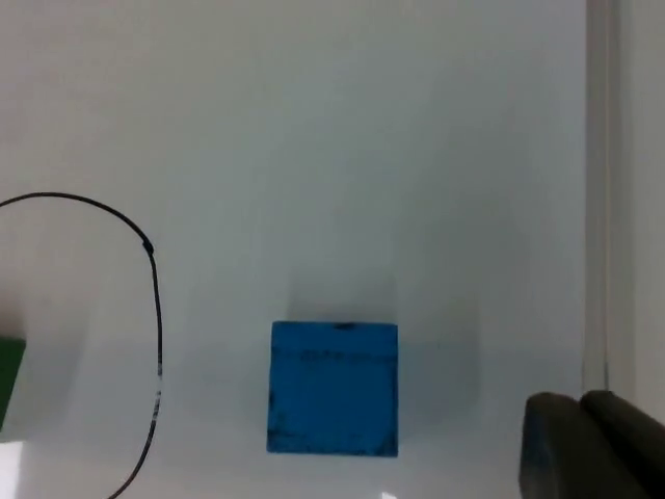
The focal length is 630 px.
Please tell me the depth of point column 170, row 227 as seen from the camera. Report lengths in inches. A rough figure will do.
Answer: Its depth is about 13 inches.
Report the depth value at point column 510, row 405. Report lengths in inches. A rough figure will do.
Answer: About 11 inches.
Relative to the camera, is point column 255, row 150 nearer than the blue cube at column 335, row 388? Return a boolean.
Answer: false
